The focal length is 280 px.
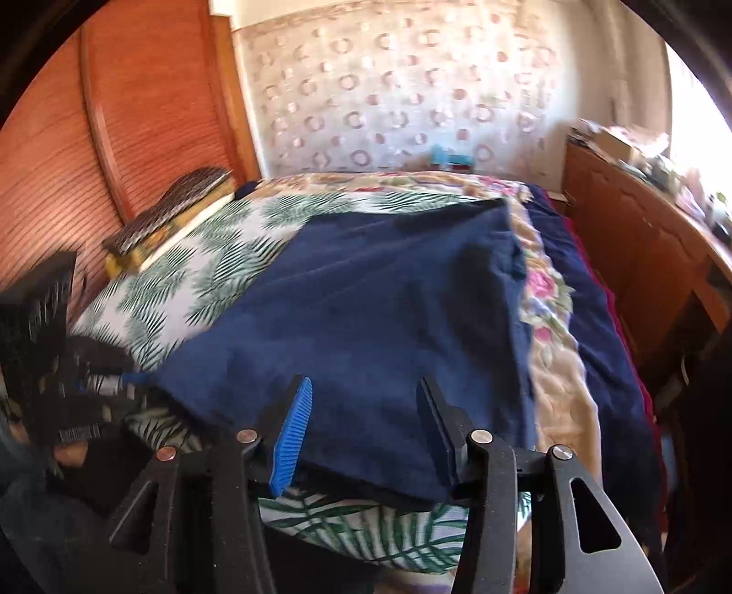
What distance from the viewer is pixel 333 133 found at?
1822mm

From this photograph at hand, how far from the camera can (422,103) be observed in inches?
60.30

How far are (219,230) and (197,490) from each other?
1.507 ft

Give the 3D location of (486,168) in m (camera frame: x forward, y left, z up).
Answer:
(1.705, -0.889, 1.041)

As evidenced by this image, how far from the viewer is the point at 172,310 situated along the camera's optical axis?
29.4 centimetres

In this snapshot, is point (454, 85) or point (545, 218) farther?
point (454, 85)

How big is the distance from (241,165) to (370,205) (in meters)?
1.26

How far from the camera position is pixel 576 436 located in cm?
34.2

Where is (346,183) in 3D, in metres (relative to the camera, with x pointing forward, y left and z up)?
(1.267, 0.079, 0.629)

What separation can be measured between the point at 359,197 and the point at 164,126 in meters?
1.01

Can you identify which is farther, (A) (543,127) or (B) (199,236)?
(A) (543,127)

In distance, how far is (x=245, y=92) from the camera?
5.294 feet

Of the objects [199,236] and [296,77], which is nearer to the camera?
[199,236]

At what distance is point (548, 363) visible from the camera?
0.47m

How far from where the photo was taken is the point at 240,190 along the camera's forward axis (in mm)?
1247

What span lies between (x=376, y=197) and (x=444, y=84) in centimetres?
175.3

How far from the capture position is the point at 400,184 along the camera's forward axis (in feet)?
3.90
